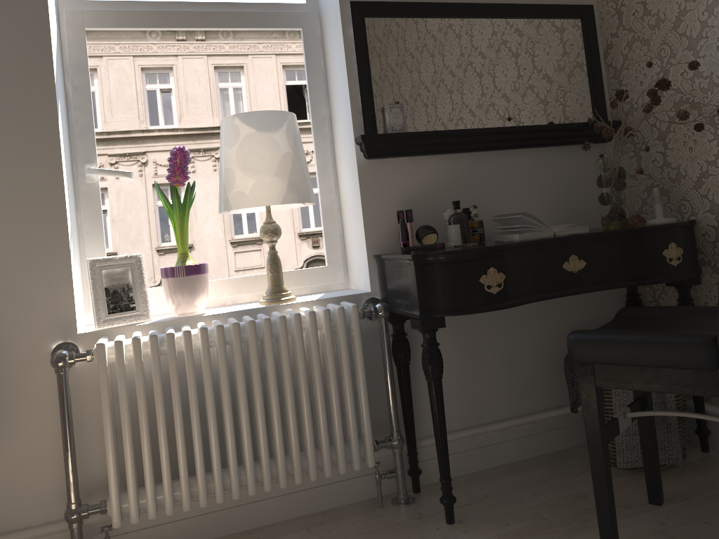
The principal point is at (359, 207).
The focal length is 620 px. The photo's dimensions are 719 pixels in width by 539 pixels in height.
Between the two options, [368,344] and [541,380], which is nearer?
[368,344]

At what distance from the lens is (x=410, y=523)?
6.25 feet

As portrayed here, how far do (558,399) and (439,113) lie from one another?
1189 mm

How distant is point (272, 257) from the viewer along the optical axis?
2.15m

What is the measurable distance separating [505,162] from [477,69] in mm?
375

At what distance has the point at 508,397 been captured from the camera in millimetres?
2316

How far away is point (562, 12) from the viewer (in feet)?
8.24

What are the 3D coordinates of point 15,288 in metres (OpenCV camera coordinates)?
(-1.02, 0.24, 1.84)

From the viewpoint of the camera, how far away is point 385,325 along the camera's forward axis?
6.80 feet

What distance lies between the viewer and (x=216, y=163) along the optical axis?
7.54 feet

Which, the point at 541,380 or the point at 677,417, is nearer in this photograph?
the point at 677,417

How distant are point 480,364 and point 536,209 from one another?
636 mm

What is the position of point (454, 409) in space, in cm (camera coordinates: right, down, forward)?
(35, 73, 225)

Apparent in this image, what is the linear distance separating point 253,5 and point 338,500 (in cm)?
182

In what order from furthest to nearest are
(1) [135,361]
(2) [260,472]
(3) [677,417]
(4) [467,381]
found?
(4) [467,381], (3) [677,417], (2) [260,472], (1) [135,361]

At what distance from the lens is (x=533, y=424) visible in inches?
91.8

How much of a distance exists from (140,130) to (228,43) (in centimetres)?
47

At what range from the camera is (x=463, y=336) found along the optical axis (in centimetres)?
228

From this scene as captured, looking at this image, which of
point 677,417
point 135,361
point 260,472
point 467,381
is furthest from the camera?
point 467,381

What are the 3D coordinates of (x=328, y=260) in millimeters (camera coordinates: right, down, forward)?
(-121, 204, 2392)

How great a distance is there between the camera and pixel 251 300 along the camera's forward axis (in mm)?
2315

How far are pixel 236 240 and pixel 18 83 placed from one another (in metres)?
0.87
